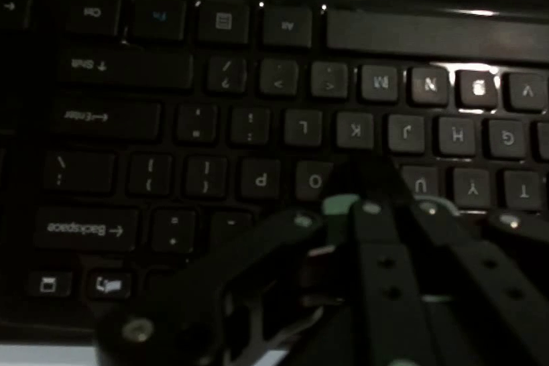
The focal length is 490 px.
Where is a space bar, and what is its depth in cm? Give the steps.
Location: (419, 36)
Edges: (466, 59), (468, 18)
Apparent size = √((468 − 466)² + (59 − 18)²) = 41 px
True size ≈ 1.7 cm
Distance = focal length × true size ÷ apparent size = 490 × 1.7 ÷ 41 = 20.3 cm
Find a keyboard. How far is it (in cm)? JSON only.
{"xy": [100, 108], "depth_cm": 17.2}
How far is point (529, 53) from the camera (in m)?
0.189
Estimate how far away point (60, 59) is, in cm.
17.5
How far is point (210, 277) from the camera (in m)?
0.100
